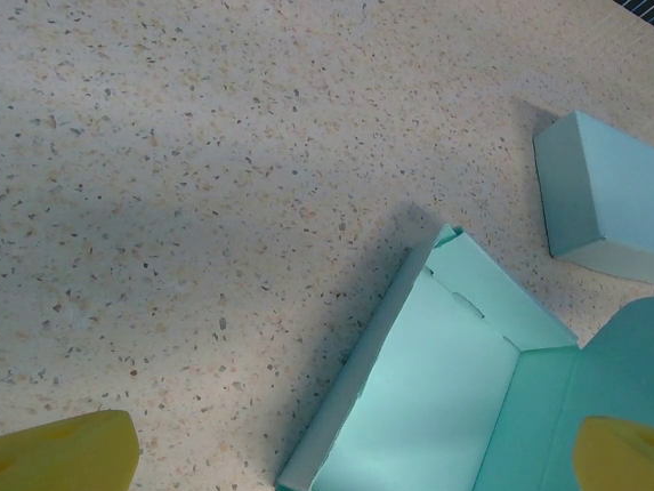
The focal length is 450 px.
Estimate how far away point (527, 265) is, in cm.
31.3
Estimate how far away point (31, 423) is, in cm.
15.8
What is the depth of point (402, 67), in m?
0.31
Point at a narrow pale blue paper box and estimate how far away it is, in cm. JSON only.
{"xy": [620, 204], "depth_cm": 31.7}
